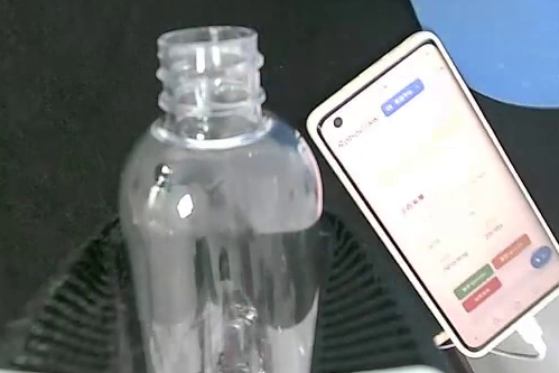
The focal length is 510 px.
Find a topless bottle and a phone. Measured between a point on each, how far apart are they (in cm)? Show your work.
Topless bottle: at (220, 210), depth ≈ 11.0 cm
Phone: at (438, 198), depth ≈ 25.4 cm
Gap in the image plane ≈ 10.2 cm
Depth gap = 25.4 - 11.0 = 14.4 cm
Distance = sqrt(gap in the image plane^2 + depth gap^2) = sqrt(10.2^2 + 14.4^2) = 17.6 cm
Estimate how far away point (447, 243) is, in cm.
25.8
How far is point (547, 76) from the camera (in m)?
0.238
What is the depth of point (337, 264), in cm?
11.0
